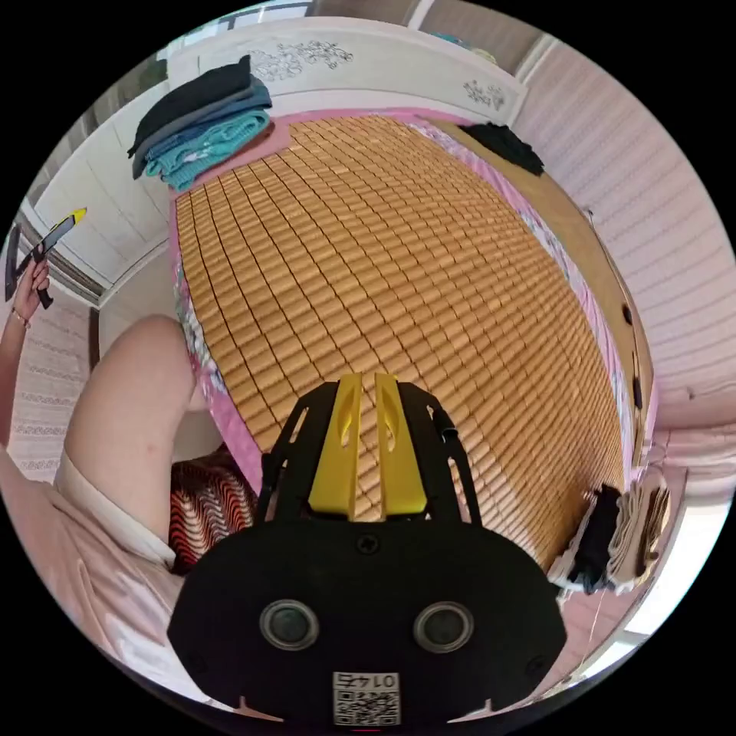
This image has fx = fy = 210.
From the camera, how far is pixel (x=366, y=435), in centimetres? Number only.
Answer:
28.6
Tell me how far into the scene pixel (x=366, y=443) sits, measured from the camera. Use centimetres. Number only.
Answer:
28.4
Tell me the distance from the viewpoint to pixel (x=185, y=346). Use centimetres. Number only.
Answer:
26.8
